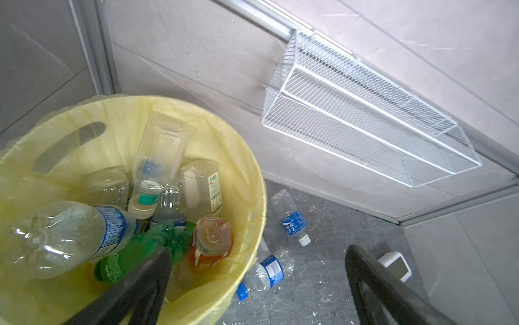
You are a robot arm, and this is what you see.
To remove the green-labelled bottle at x=168, y=236 from the shot by discarding one half, left or right, which half goes?
(a) left (b) right
-> (a)
To set a sponge in the same half of the image as the green-labelled bottle at x=168, y=236, should the robot put it in the left or right half?
(a) left (b) right
-> (a)
